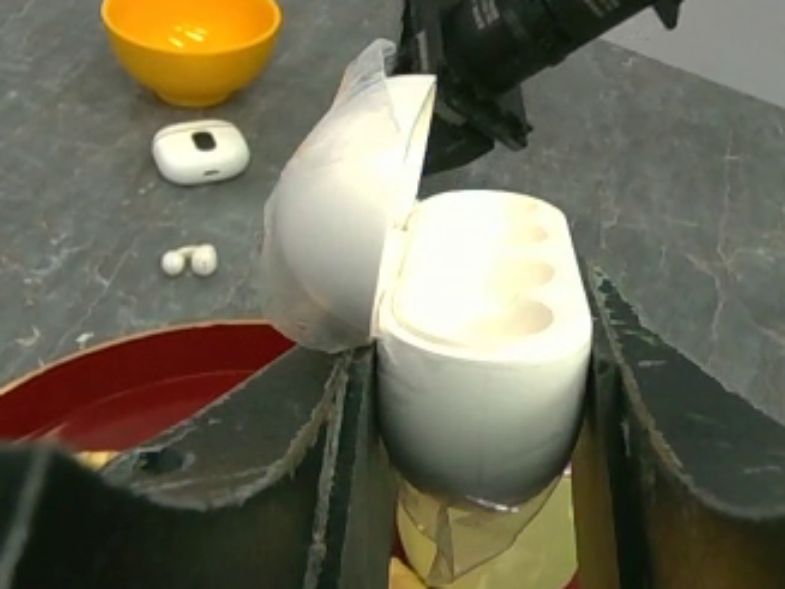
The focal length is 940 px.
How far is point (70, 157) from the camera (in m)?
0.558
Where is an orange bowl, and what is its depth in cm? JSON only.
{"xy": [183, 15], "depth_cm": 64.4}
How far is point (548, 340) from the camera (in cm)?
10.0
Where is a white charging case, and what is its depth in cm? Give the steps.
Position in the image: (462, 282)
Edges: (301, 152), (573, 440)
Apparent span = sqrt((573 - 301)^2 + (440 - 152)^2) = 396 px
Actual span ≈ 4.4 cm
Distance from the camera = focal length * actual span / apparent span = 940 * 4.4 / 396 = 10.4 cm
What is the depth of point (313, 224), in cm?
10.0
